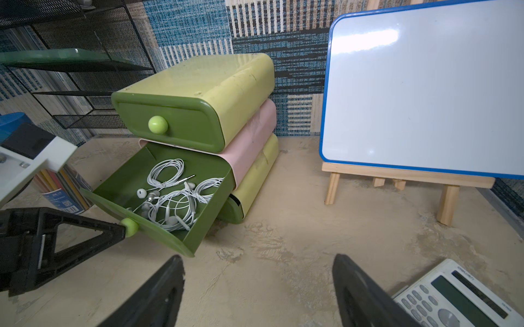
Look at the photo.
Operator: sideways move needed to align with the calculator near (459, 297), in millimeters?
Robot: 246 to the right
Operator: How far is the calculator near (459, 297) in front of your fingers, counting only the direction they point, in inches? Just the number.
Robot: 2.9
